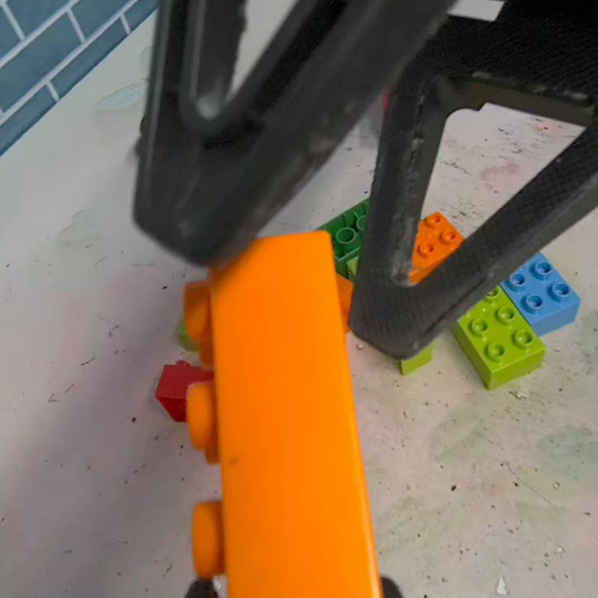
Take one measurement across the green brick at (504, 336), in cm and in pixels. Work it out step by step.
True size: about 3.7 cm
Endpoints: (470, 361), (525, 321)
Size in pixels = sqrt((525 - 470)^2 + (361 - 321)^2) = 68 px
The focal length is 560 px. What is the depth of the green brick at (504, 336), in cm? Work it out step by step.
Depth = focal length * true size / size in pixels = 560 * 3.7 / 68 = 30.5 cm
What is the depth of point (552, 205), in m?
0.106
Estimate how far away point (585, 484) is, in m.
0.269
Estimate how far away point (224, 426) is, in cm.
7.5
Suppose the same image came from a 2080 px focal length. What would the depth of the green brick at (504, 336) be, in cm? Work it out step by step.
Depth = focal length * true size / size in pixels = 2080 * 3.7 / 68 = 113.2 cm
